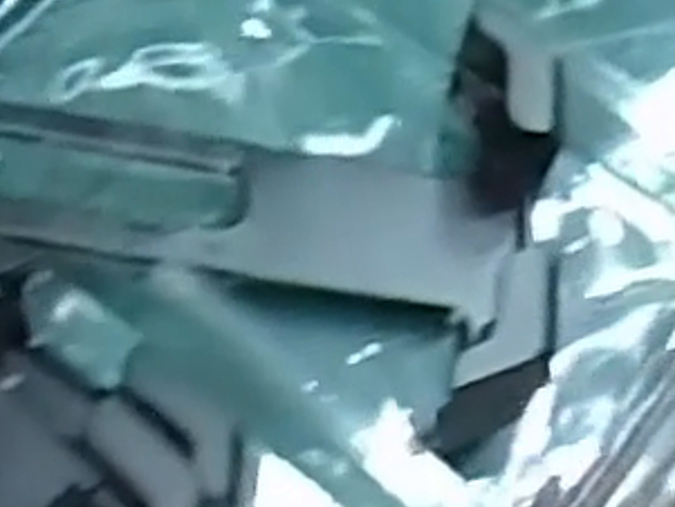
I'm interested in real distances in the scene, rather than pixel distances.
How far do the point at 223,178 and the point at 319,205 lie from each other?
0.069 feet

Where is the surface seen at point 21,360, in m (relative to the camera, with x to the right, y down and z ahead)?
(-0.060, 0.020, 0.271)

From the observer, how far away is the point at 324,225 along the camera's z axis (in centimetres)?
30.0

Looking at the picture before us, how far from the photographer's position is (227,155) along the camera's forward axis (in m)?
0.301

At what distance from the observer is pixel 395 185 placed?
12.06 inches

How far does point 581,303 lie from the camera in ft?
0.988

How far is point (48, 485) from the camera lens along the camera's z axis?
0.259 metres

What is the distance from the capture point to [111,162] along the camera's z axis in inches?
11.64

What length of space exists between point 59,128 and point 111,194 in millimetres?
21

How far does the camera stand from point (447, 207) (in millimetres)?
307

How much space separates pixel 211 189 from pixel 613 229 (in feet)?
0.278

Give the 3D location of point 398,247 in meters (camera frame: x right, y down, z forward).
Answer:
(0.013, -0.001, 0.301)

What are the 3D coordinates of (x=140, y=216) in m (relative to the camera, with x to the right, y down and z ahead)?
(-0.040, -0.008, 0.290)

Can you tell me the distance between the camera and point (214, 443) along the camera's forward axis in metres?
0.249

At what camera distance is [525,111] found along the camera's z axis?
290 mm

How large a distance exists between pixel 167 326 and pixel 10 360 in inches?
1.26
